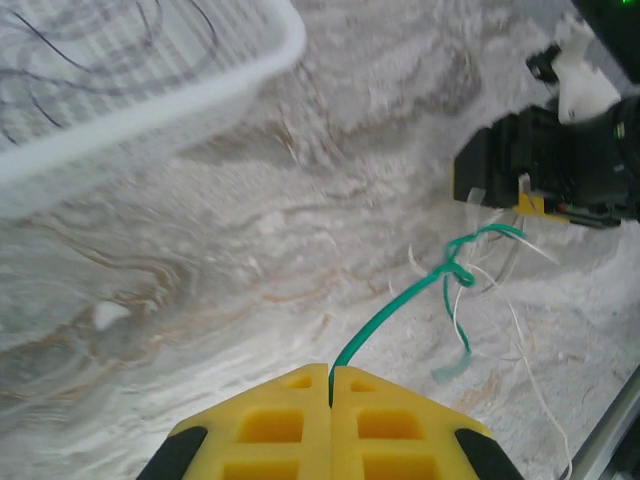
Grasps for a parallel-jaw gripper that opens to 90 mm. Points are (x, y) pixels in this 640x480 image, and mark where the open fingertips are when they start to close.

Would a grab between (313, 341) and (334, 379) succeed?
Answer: No

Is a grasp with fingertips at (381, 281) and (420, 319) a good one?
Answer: Yes

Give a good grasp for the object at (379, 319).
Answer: [[383, 289], [406, 319]]

